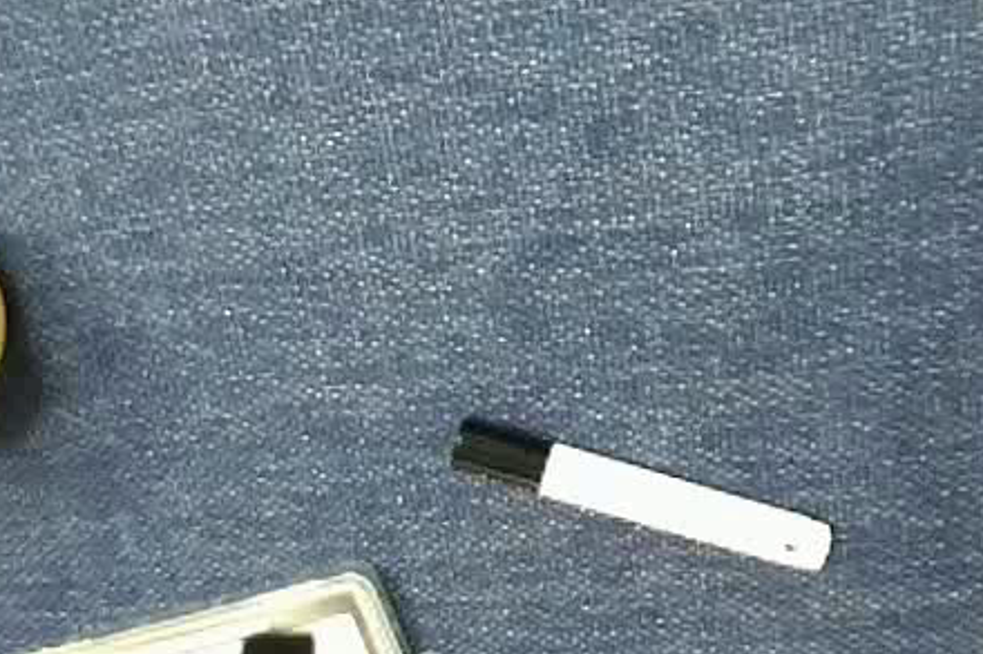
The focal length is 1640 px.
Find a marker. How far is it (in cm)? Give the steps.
Location: (559, 472)
Edges: (457, 441), (828, 552)
Span in pixels = √((828 − 457)² + (552 − 441)²) = 387 px
Real span ≈ 14.3 cm
Depth = focal length × real span ÷ span in pixels = 1640 × 14.3 ÷ 387 = 60.6 cm
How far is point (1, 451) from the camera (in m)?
0.637
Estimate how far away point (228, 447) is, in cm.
62.2
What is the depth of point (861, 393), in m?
0.578
